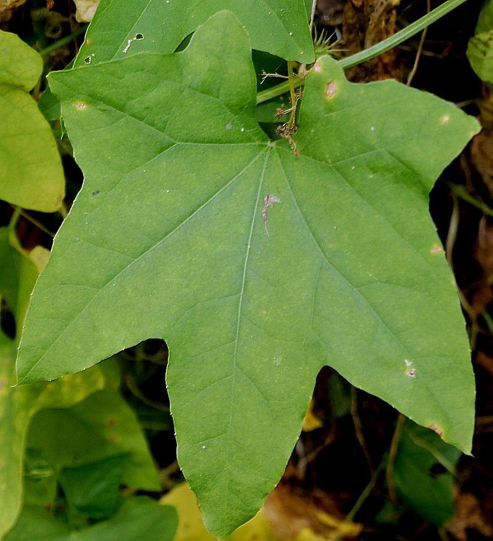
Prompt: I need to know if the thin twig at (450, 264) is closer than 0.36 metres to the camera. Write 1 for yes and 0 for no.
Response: 1

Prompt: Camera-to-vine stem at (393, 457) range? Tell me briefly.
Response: Close to 0.234 metres.

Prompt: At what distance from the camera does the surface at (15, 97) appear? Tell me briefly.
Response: 0.159 metres.

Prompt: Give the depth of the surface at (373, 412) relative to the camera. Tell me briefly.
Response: 0.235 metres, roughly.

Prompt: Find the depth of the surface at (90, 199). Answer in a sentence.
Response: The surface at (90, 199) sits about 0.146 metres away.

